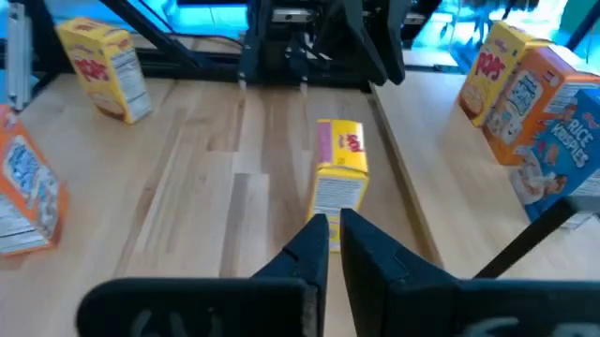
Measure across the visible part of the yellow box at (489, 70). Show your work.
Real span: about 12.3 cm
Edge pixels: (460, 105), (523, 32)
Apparent span = sqrt((523 - 460)^2 + (105 - 32)^2) = 96 px
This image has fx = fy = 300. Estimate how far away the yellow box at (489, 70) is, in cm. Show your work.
Depth = focal length * real span / apparent span = 300 * 12.3 / 96 = 38.4 cm
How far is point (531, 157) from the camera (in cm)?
33.0
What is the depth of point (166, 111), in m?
0.467
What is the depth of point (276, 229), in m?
0.337
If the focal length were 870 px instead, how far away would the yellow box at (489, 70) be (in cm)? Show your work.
Depth = focal length * real span / apparent span = 870 * 12.3 / 96 = 111.5 cm
